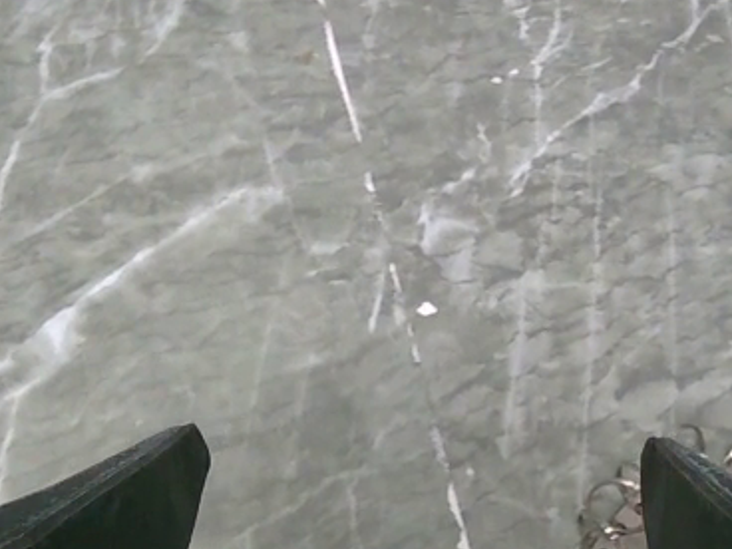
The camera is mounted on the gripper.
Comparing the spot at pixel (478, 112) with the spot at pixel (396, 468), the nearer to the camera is the spot at pixel (396, 468).
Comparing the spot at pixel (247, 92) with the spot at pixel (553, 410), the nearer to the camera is the spot at pixel (553, 410).
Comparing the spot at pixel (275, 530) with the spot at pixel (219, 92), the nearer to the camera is the spot at pixel (275, 530).
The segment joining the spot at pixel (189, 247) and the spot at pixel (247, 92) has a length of 0.074 meters.
